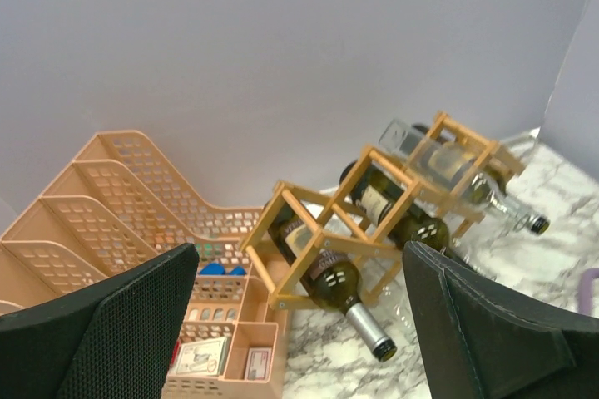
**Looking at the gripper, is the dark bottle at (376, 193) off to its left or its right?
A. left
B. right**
B

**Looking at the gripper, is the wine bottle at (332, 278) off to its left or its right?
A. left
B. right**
B

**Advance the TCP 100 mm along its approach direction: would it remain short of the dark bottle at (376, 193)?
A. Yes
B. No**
A

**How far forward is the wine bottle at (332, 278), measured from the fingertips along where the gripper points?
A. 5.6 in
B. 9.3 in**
A

